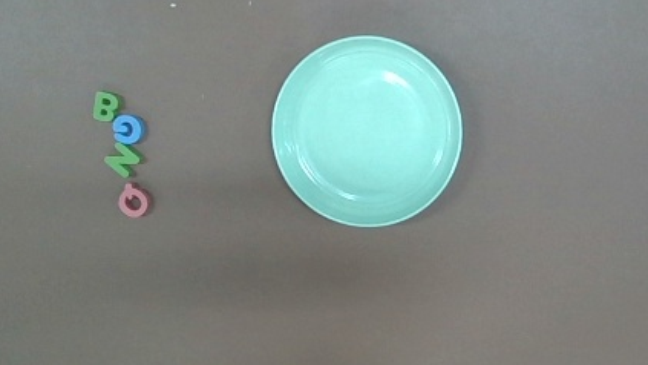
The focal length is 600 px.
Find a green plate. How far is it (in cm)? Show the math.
Position in the image: (366, 111)
Endpoints: (271, 131), (461, 131)
Apparent size = 461 - 271 = 190 px
Real size ≈ 20.0 cm
Depth = focal length * real size / apparent size = 600 * 20.0 / 190 = 63.2 cm
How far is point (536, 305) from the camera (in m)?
0.673
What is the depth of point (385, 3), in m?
0.617
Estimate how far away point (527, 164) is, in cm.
64.4
